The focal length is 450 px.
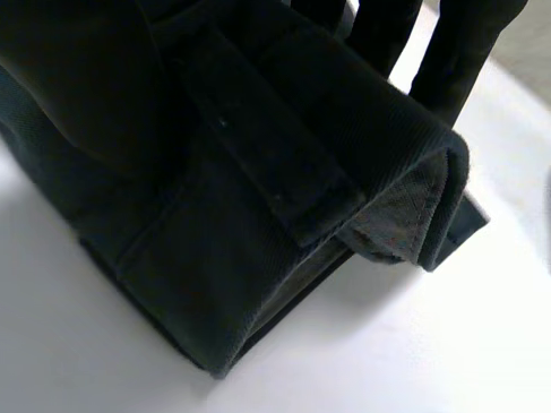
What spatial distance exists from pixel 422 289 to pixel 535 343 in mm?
72

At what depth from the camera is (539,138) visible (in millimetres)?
475

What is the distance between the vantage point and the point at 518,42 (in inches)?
23.80

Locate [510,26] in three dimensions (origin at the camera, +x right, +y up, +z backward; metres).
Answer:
(0.315, 0.241, -0.599)

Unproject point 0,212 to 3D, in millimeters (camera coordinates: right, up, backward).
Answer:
(-76, -2, -120)

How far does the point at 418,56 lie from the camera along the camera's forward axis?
43.2 cm

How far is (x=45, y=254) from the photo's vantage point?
121 mm

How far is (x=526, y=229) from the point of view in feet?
0.988

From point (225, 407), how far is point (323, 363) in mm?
39

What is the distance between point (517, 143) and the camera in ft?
1.370

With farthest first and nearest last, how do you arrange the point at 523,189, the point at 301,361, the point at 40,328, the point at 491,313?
the point at 523,189 → the point at 491,313 → the point at 301,361 → the point at 40,328

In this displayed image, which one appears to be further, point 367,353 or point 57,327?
point 367,353

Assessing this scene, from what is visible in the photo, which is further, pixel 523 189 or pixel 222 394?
pixel 523 189

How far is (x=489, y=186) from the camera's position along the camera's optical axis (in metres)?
0.314

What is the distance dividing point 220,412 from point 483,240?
0.198m

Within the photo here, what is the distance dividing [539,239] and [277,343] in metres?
0.238

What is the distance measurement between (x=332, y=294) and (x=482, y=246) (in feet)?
0.426

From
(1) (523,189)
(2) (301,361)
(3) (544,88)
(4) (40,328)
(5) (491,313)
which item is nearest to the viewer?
(4) (40,328)

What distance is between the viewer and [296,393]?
0.135 meters

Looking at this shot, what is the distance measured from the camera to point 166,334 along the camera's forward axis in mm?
125

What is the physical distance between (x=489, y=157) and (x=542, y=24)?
356 millimetres

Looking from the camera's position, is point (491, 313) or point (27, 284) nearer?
point (27, 284)

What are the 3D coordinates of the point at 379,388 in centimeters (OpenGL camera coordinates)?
(3.5, -6.2, -15.3)
